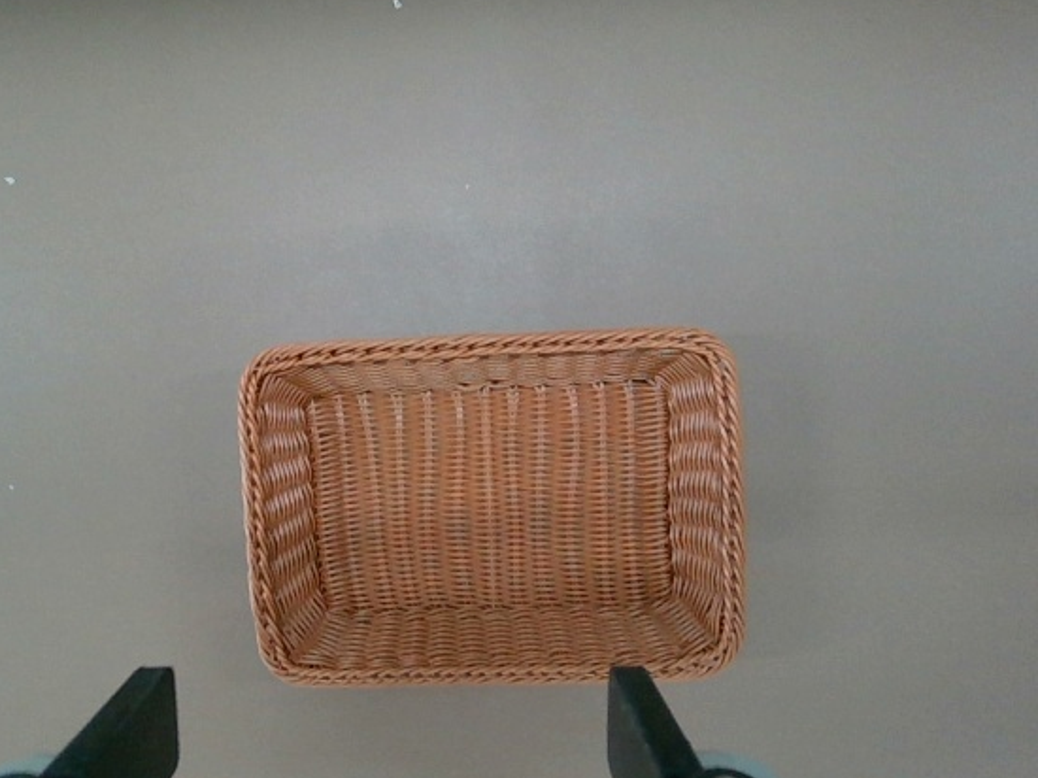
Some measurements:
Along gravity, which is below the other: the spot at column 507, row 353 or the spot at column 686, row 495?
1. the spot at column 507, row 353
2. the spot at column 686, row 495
2
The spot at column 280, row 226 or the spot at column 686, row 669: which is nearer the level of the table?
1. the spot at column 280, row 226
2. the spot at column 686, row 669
1
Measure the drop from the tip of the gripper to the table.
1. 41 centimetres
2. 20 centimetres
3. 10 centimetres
1
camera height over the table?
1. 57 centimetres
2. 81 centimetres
1
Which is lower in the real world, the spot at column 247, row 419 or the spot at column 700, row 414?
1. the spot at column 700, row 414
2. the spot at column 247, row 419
1
